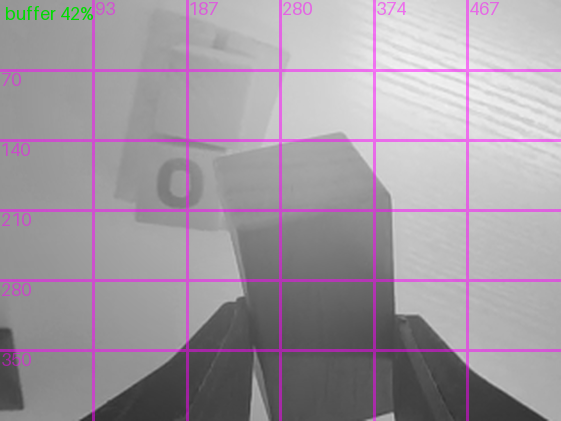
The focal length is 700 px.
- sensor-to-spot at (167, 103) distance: 24 centimetres
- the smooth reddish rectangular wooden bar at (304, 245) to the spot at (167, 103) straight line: 13 centimetres
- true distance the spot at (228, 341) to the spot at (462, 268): 21 centimetres
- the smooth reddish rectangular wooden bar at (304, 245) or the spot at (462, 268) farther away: the spot at (462, 268)
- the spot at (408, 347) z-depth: 11 centimetres
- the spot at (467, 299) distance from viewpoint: 31 centimetres
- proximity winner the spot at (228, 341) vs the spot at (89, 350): the spot at (228, 341)
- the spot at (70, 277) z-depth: 31 centimetres
